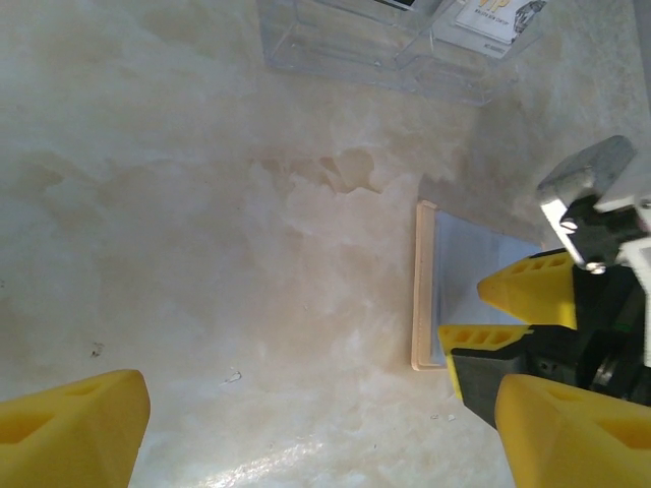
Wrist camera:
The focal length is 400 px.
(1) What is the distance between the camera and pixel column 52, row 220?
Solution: 14.5 cm
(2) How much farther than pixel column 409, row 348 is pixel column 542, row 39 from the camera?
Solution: 16.3 cm
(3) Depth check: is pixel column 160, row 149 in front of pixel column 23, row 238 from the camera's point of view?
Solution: no
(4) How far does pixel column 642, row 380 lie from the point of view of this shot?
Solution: 15.5 cm
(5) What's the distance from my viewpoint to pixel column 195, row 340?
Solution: 16.9 cm
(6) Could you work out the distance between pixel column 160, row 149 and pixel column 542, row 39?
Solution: 41.3 cm
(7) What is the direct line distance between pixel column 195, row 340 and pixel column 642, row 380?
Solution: 18.0 cm
